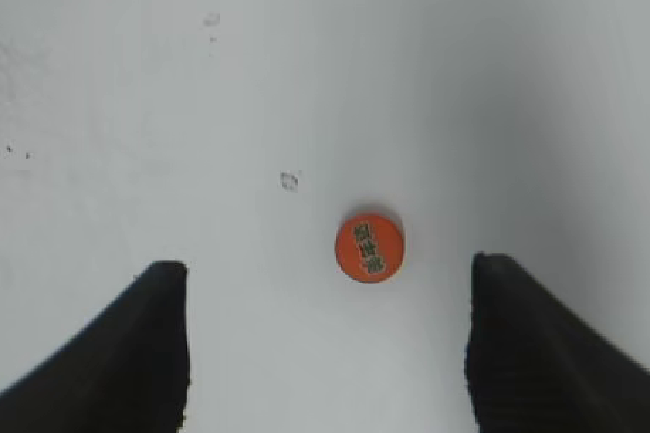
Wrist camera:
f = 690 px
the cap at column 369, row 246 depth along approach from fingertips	0.14m.
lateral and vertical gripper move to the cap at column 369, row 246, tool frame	Right: 0.02m / down: 0.07m.
